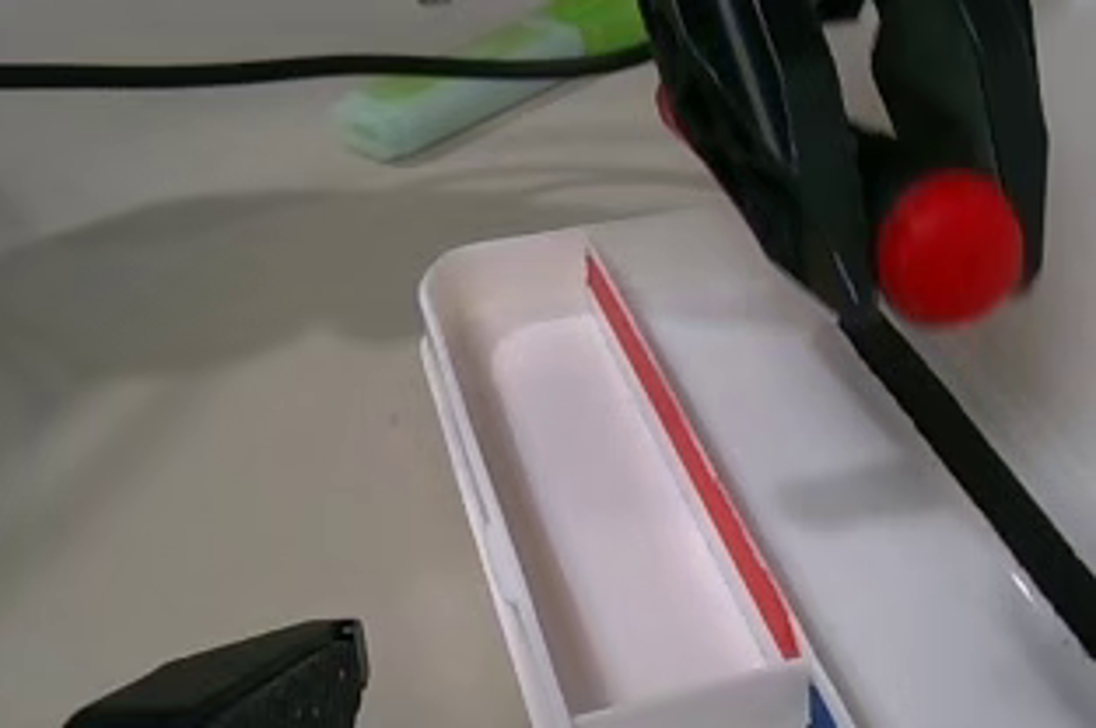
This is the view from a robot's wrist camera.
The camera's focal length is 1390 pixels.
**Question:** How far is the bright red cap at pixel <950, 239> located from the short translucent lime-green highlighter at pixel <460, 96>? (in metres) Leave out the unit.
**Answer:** 0.225

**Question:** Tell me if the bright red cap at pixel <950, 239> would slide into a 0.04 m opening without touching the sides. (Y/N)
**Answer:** Y

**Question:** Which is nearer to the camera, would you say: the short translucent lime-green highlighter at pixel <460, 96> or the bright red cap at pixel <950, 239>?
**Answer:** bright red cap

